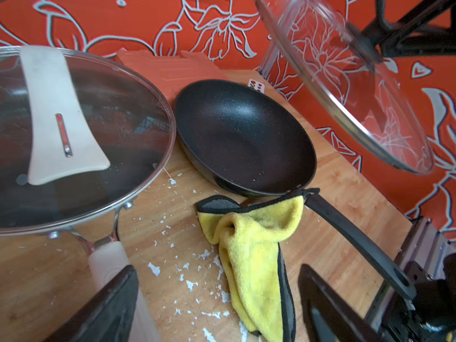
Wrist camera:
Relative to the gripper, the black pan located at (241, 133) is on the right.
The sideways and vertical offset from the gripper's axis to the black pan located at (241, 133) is 2.6 in right and 2.7 in down.
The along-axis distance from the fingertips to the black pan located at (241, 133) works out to 16.6 in.
